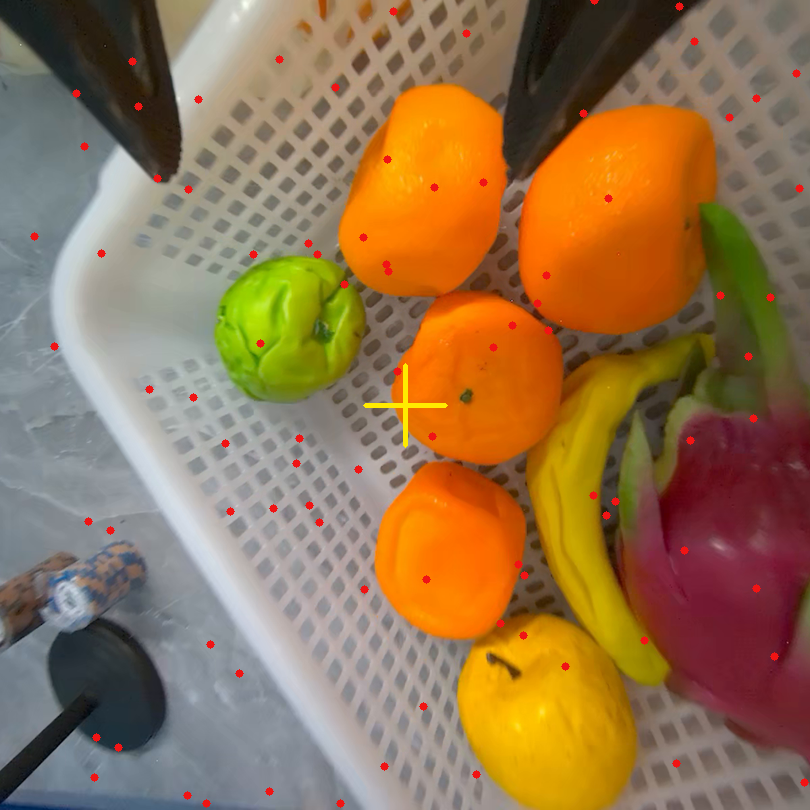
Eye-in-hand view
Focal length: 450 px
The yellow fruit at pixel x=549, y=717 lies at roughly 7.4 inches from the camera.
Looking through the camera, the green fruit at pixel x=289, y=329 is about 7.6 inches away.
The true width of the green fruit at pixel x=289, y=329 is 2.7 inches.
